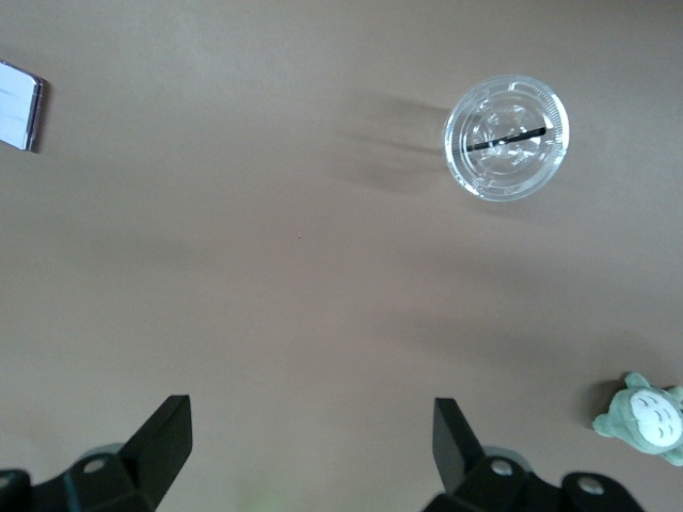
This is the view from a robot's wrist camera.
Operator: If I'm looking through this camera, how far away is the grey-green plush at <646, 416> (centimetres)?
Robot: Depth: 48.3 centimetres.
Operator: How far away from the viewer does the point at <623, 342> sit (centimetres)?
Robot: The camera is 52.0 centimetres from the point at <623, 342>.
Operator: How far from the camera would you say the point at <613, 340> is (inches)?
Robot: I'd say 20.5 inches.
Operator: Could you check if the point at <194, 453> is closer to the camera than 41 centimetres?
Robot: Nope.
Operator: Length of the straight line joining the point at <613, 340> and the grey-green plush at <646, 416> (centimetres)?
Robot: About 9.1 centimetres apart.
